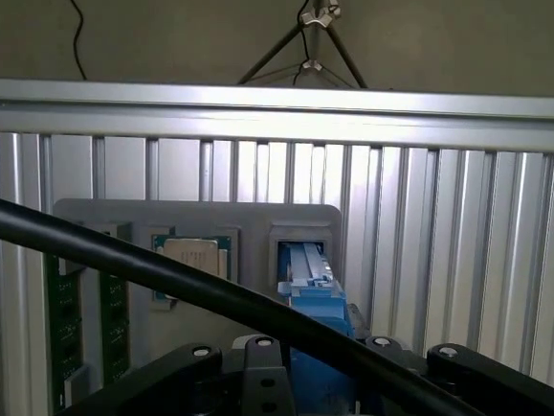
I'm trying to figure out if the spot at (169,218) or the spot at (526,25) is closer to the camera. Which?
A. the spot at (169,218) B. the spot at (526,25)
A
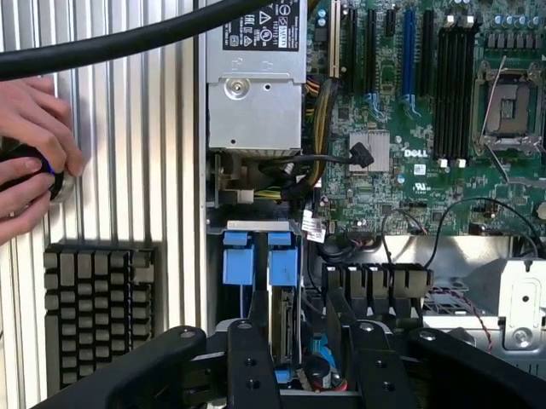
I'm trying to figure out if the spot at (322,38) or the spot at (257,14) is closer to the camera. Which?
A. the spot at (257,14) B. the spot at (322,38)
A
